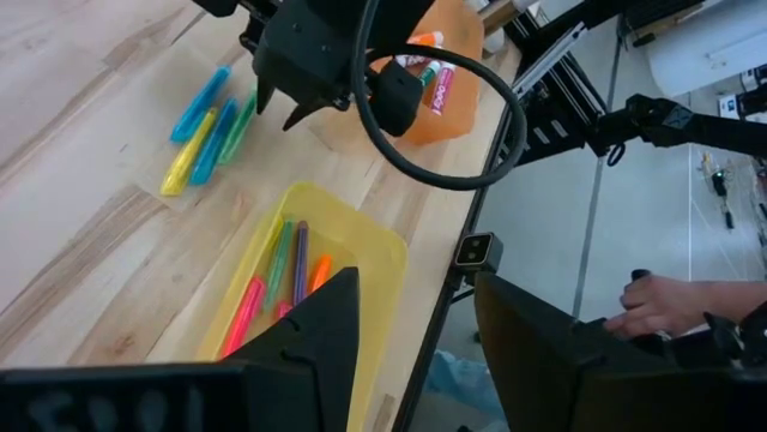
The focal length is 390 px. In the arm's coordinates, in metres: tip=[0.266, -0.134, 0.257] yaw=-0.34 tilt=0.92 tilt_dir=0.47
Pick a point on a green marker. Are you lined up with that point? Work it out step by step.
Green marker: at (237, 130)
Going straight down, the gripper lands at: (178, 311)
Error right in the image ≈ 0.026 m
Error up in the image ≈ 0.155 m
Image right, in the arm's axes = (cos(yaw), sin(yaw)) = (cos(-0.34), sin(-0.34)) = (0.943, -0.333)
Image up, in the arm's axes = (-sin(yaw), cos(yaw)) = (0.333, 0.943)
Move = error right × image right + error up × image up = 0.026 × (0.943, -0.333) + 0.155 × (0.333, 0.943) = (0.076, 0.138) m
New position = tip + move = (0.266, -0.134) + (0.076, 0.138) = (0.342, 0.004) m
Length of the move = √(0.076² + 0.138²) = 0.158 m
Lined up (within 0.02 m)? 0.158 ≥ 0.02, so no
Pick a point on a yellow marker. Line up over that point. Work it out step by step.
Yellow marker: at (176, 175)
Going straight down, the gripper lands at: (178, 311)
Error right in the image ≈ -0.016 m
Error up in the image ≈ 0.102 m
Image right, in the arm's axes = (cos(yaw), sin(yaw)) = (cos(-0.34), sin(-0.34)) = (0.943, -0.333)
Image up, in the arm's axes = (-sin(yaw), cos(yaw)) = (0.333, 0.943)
Move = error right × image right + error up × image up = -0.016 × (0.943, -0.333) + 0.102 × (0.333, 0.943) = (0.019, 0.102) m
New position = tip + move = (0.266, -0.134) + (0.019, 0.102) = (0.285, -0.032) m
Length of the move = √(0.019² + 0.102²) = 0.104 m
Lined up before the move (within 0.02 m)? 0.104 ≥ 0.02, so no
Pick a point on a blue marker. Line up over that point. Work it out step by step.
Blue marker: at (209, 156)
Going straight down, the gripper lands at: (178, 311)
Error right in the image ≈ 0.005 m
Error up in the image ≈ 0.124 m
Image right, in the arm's axes = (cos(yaw), sin(yaw)) = (cos(-0.34), sin(-0.34)) = (0.943, -0.333)
Image up, in the arm's axes = (-sin(yaw), cos(yaw)) = (0.333, 0.943)
Move = error right × image right + error up × image up = 0.005 × (0.943, -0.333) + 0.124 × (0.333, 0.943) = (0.046, 0.115) m
New position = tip + move = (0.266, -0.134) + (0.046, 0.115) = (0.312, -0.019) m
Length of the move = √(0.046² + 0.115²) = 0.124 m
Lined up before the move (within 0.02 m)? 0.124 ≥ 0.02, so no
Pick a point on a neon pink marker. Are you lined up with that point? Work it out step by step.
Neon pink marker: at (438, 97)
Going straight down, the gripper lands at: (178, 311)
Error right in the image ≈ 0.254 m
Error up in the image ≈ 0.267 m
Image right, in the arm's axes = (cos(yaw), sin(yaw)) = (cos(-0.34), sin(-0.34)) = (0.943, -0.333)
Image up, in the arm's axes = (-sin(yaw), cos(yaw)) = (0.333, 0.943)
Move = error right × image right + error up × image up = 0.254 × (0.943, -0.333) + 0.267 × (0.333, 0.943) = (0.328, 0.167) m
New position = tip + move = (0.266, -0.134) + (0.328, 0.167) = (0.594, 0.033) m
Length of the move = √(0.328² + 0.167²) = 0.368 m
Lined up (within 0.02 m)? 0.368 ≥ 0.02, so no
